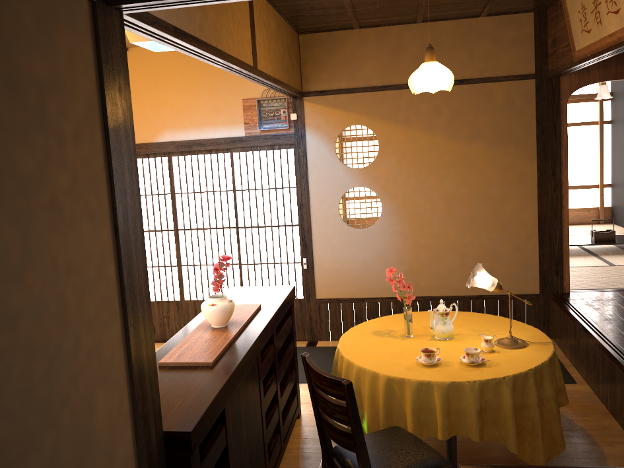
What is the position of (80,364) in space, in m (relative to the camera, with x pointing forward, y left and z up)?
(1.64, 0.64, -0.36)

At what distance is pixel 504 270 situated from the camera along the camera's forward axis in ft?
18.4

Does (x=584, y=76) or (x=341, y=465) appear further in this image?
(x=584, y=76)

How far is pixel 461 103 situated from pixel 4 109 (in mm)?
4680

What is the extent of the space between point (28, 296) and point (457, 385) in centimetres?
231

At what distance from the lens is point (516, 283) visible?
18.4 feet

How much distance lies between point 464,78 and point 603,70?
1.20 meters

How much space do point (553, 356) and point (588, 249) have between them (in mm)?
4625

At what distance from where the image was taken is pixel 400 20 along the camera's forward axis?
5265mm

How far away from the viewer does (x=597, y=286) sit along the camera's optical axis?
571 cm

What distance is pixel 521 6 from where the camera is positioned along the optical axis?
16.4ft

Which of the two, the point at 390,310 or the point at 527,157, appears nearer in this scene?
the point at 527,157

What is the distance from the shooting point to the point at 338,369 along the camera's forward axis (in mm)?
3657

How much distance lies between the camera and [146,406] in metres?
2.01

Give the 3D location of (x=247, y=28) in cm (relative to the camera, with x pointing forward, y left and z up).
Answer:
(360, 40, 128)

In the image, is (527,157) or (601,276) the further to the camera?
(601,276)

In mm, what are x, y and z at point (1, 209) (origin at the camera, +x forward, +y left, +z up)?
(1329, 710, 56)

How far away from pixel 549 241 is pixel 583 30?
6.84 feet

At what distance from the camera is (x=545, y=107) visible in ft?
17.4

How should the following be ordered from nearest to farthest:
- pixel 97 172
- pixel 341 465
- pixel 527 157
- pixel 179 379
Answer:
pixel 97 172, pixel 179 379, pixel 341 465, pixel 527 157

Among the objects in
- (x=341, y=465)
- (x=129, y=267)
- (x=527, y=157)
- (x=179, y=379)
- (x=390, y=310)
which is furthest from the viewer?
(x=390, y=310)

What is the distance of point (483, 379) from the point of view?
3105 millimetres

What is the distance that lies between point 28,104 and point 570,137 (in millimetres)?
13625
